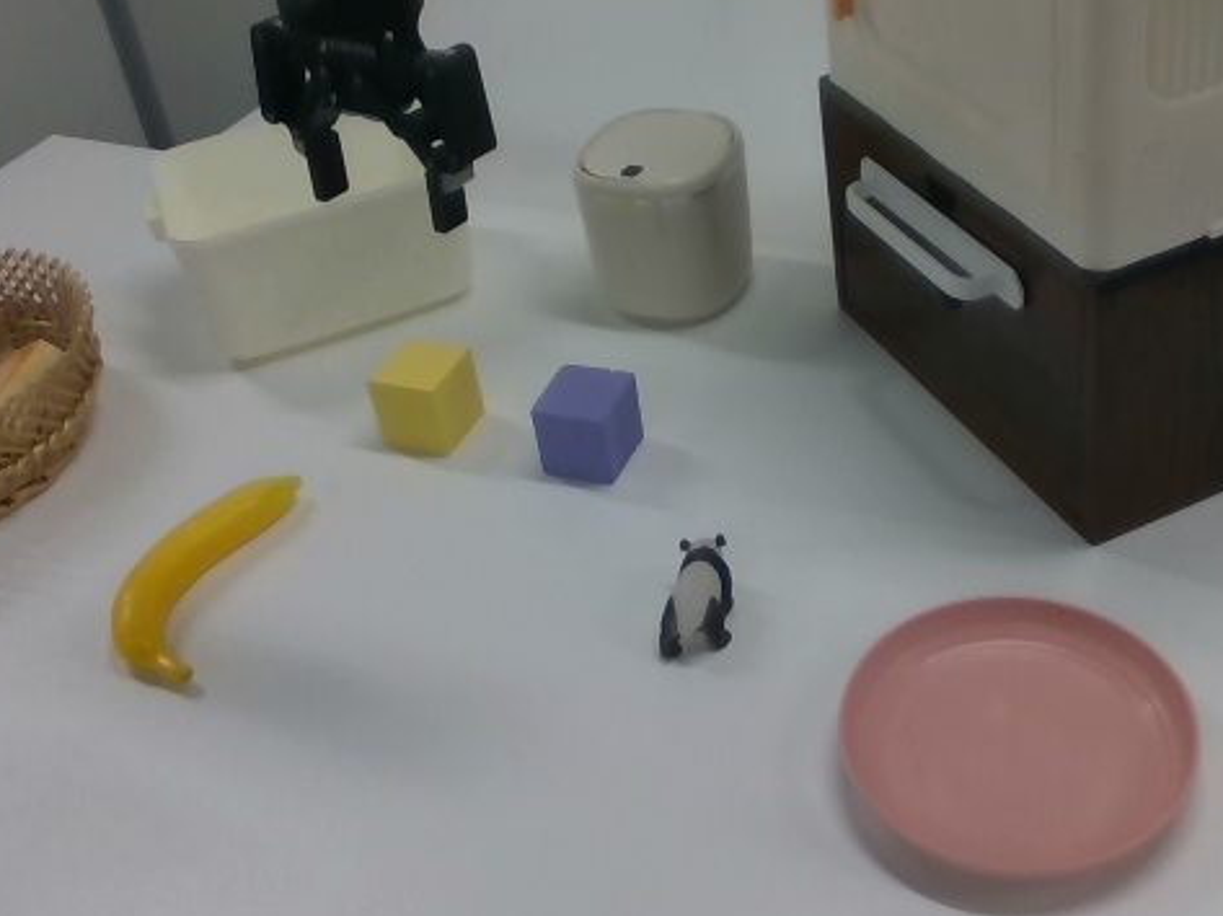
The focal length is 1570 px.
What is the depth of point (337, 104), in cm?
84.9
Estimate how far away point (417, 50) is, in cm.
81.6
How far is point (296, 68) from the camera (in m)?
0.88
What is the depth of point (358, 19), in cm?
79.0
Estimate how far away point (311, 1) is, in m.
0.79
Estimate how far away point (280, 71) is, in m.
0.87
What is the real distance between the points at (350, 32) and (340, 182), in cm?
13.3
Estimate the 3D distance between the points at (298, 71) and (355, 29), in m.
0.10
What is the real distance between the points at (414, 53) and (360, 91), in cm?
3.6
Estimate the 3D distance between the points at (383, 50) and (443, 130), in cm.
5.1
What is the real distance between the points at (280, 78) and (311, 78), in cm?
4.1
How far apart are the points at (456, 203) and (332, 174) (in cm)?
10.0
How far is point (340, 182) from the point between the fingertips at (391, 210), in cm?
4.4
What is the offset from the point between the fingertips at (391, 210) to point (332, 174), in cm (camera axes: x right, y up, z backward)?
-3.7, 2.2, -1.6
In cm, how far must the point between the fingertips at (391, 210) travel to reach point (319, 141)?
5.7
